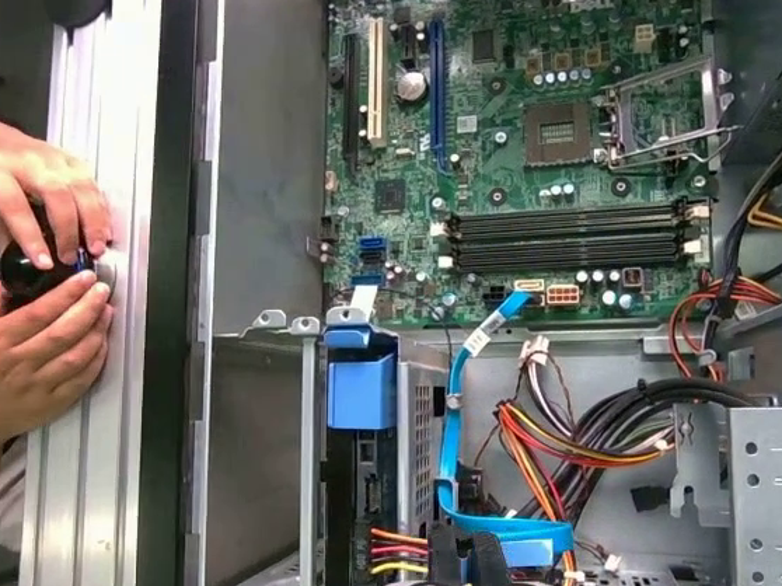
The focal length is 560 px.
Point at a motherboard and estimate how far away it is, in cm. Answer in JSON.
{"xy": [481, 182], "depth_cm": 35.9}
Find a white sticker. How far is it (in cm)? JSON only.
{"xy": [465, 125], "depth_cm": 36.4}
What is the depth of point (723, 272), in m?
0.309
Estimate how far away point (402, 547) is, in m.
0.208
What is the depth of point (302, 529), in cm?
22.2
